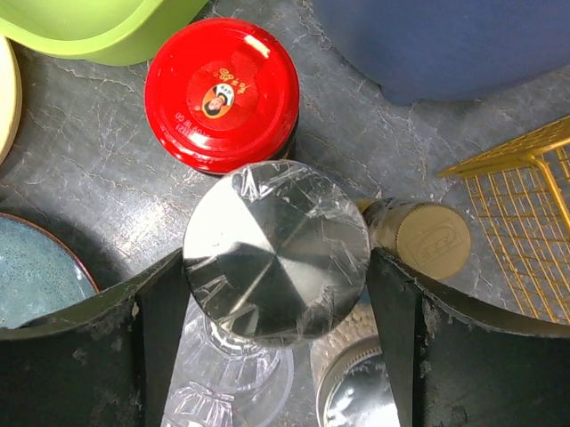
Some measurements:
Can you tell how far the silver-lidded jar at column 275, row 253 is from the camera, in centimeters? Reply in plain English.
The z-distance from the camera to the silver-lidded jar at column 275, row 253 is 12.4 cm.

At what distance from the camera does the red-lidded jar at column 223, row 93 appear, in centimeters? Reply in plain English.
From where the picture was taken, the red-lidded jar at column 223, row 93 is about 14.4 cm away.

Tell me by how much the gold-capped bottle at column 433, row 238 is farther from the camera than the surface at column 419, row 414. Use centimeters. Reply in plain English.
In this image, the gold-capped bottle at column 433, row 238 is behind the surface at column 419, row 414 by roughly 3.3 cm.

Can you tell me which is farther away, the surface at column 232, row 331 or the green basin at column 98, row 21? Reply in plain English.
Of the pair the surface at column 232, row 331 and the green basin at column 98, row 21, the one farther out is the green basin at column 98, row 21.

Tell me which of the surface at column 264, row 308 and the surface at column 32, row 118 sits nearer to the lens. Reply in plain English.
Of the surface at column 264, row 308 and the surface at column 32, row 118, nearest the camera position is the surface at column 264, row 308.

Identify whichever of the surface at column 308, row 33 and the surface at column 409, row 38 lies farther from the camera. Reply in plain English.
Given the surface at column 308, row 33 and the surface at column 409, row 38, the farther one from the lens is the surface at column 308, row 33.

